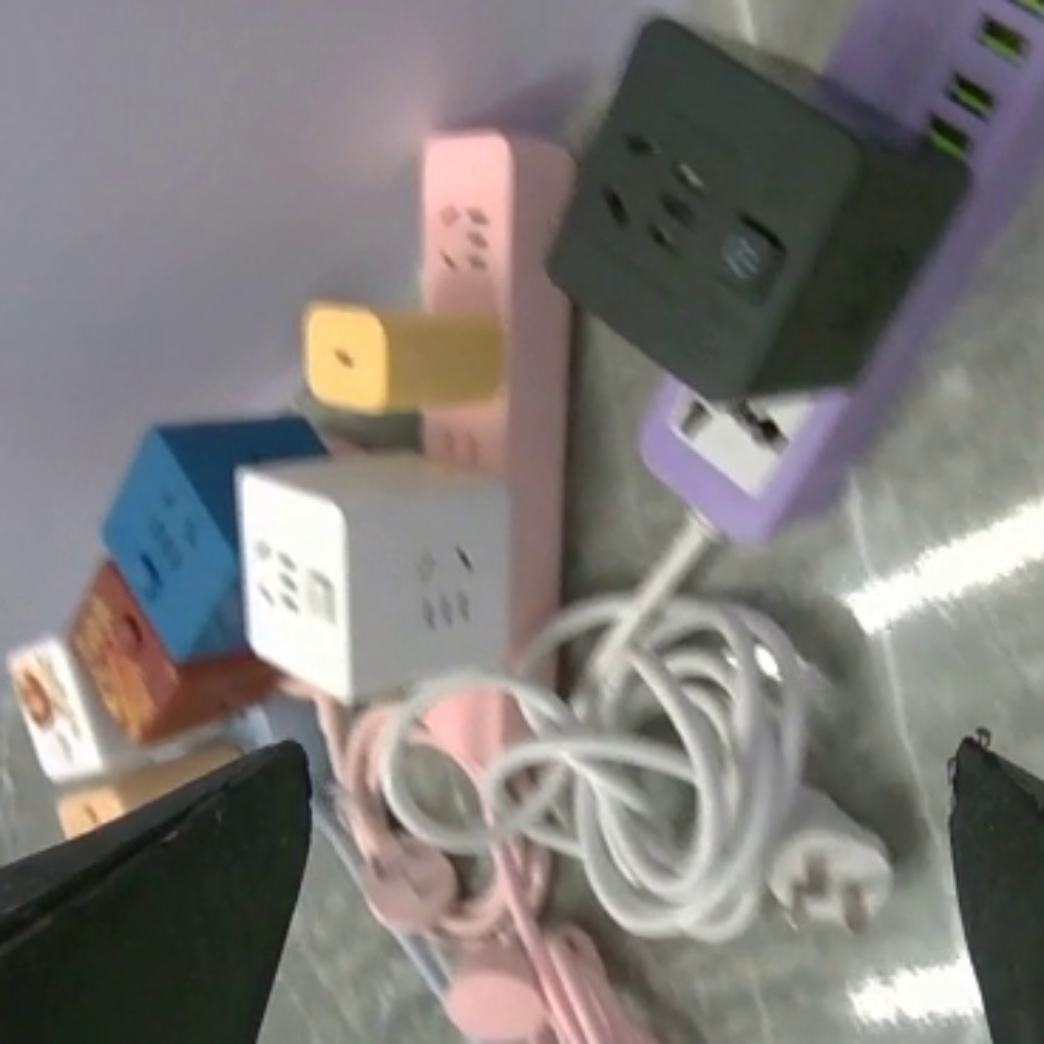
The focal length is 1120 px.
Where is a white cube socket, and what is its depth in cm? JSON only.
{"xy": [373, 554], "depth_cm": 30.9}
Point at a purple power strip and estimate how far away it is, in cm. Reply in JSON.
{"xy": [920, 32], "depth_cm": 24.7}
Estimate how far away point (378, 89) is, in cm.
30.4
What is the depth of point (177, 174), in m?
0.299
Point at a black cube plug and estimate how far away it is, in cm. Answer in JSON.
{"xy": [750, 222], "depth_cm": 21.7}
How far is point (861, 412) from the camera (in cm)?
29.0
